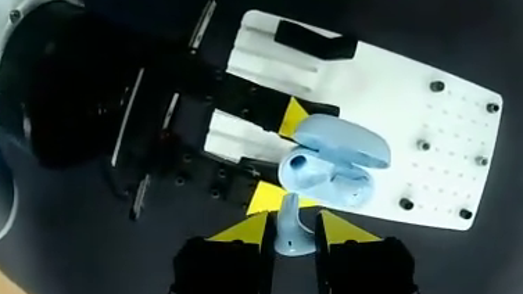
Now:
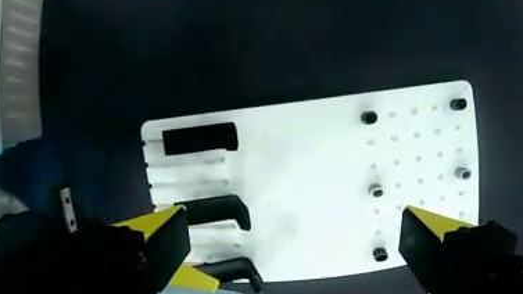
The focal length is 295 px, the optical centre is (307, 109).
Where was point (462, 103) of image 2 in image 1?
[495, 108]
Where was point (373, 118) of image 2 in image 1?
[439, 88]
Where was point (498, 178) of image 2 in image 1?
[499, 182]
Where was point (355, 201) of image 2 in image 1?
[403, 148]
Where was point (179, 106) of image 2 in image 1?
[287, 11]
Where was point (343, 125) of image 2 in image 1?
[416, 83]
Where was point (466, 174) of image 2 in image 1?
[483, 162]
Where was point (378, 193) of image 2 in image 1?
[425, 147]
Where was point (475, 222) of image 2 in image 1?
[474, 208]
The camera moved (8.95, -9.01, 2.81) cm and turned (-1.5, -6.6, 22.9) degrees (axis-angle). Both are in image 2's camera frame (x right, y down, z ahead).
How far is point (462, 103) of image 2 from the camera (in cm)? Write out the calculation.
In image 1: (495, 108)
Lens distortion: too large to triangulate
Estimated depth ≈ 22.4 cm
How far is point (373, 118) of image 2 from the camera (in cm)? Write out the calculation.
In image 1: (439, 88)
Lens distortion: too large to triangulate
Estimated depth ≈ 22.5 cm
